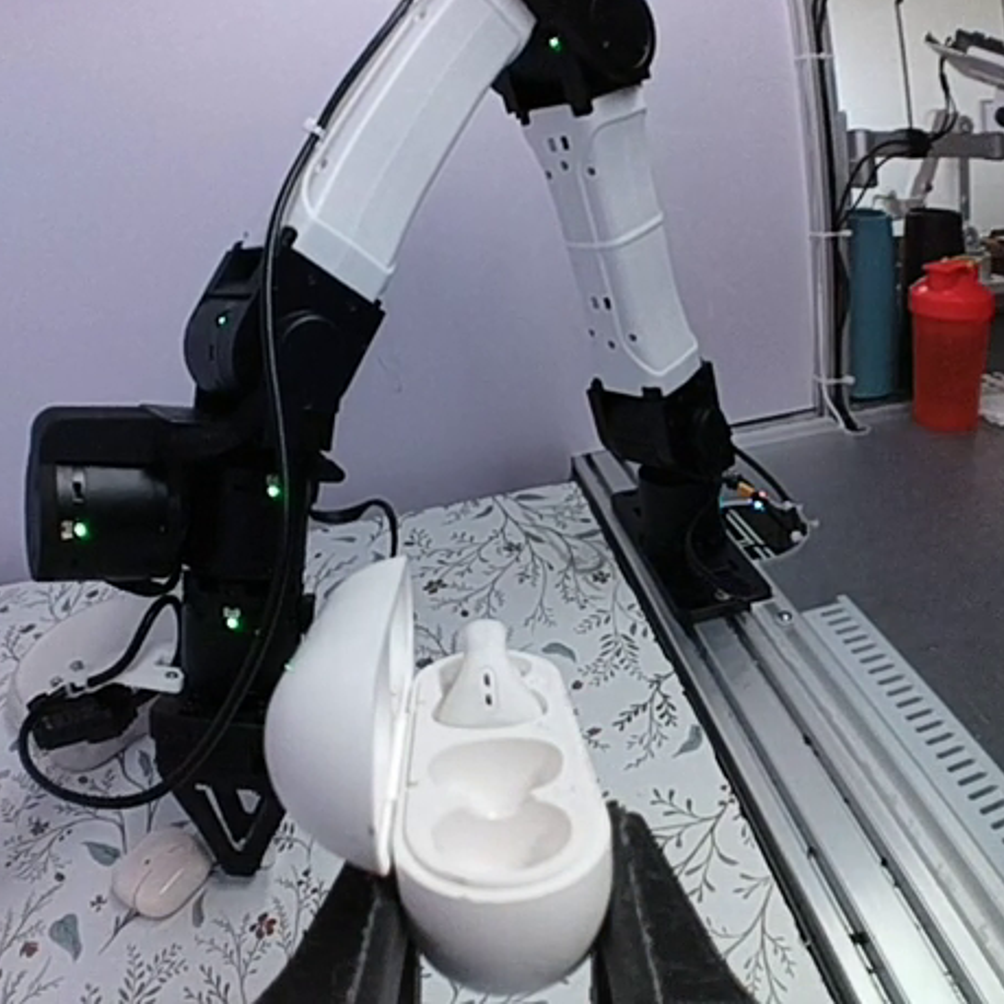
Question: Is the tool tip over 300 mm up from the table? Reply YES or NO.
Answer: NO.

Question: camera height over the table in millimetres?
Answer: Approximately 298 mm.

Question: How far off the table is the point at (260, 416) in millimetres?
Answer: Approximately 222 mm.

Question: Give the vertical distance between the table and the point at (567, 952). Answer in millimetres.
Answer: Approximately 226 mm.

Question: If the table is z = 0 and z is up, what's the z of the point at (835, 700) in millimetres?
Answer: Approximately 0 mm.

